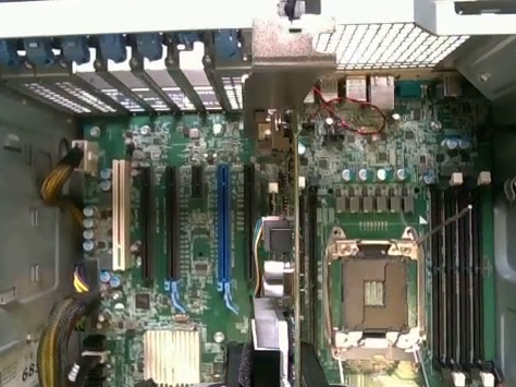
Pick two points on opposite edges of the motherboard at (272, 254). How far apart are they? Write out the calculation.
Physical size ≈ 31.9 cm
Endpoints: (85, 259), (491, 250)
Apparent size = √((491 − 85)² + (259 − 250)²) = 406 px
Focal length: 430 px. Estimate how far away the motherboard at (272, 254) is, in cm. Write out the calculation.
Depth = focal length × physical size / apparent size = 430 × 31.9 / 406 = 33.8 cm
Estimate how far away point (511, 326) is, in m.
0.306
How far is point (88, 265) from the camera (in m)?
0.338
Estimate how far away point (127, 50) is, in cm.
23.7
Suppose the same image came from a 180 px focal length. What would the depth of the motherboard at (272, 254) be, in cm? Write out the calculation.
Depth = focal length × physical size / apparent size = 180 × 31.9 / 406 = 14.1 cm
